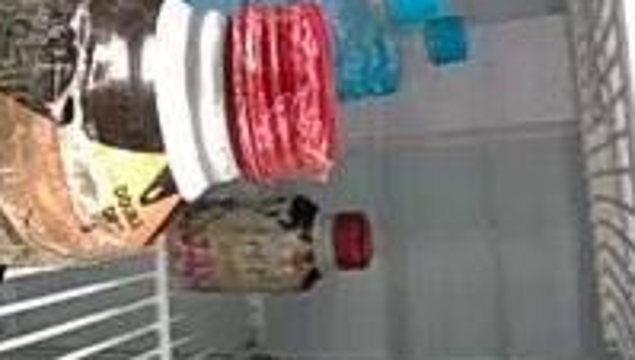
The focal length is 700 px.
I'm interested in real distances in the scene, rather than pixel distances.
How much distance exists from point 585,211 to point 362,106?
190mm

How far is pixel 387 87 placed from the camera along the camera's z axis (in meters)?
0.44

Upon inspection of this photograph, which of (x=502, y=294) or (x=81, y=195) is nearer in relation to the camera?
(x=81, y=195)

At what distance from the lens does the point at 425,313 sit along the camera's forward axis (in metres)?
0.59

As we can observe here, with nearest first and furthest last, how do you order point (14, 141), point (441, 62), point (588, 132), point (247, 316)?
point (14, 141), point (441, 62), point (588, 132), point (247, 316)

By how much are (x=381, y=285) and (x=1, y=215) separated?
0.49 m

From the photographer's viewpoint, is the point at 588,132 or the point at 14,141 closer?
the point at 14,141

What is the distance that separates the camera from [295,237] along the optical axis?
444 millimetres

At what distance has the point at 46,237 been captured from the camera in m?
0.13

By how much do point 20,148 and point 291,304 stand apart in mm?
509

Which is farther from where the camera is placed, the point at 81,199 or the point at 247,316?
the point at 247,316

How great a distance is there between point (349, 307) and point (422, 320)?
6.1 centimetres

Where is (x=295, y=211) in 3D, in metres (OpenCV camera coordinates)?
(-0.016, 0.020, 0.451)

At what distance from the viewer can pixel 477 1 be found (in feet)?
1.89

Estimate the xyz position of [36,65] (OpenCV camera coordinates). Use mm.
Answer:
(-52, -21, 123)

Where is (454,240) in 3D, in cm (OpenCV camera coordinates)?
(10.9, 4.8, 58.3)

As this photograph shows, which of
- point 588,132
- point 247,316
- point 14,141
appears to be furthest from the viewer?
point 247,316

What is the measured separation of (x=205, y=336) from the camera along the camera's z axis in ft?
1.85

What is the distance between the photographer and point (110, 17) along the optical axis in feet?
0.42

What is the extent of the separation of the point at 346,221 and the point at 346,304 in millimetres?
176

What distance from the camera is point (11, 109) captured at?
0.402 ft

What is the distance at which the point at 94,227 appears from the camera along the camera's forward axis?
0.423 ft
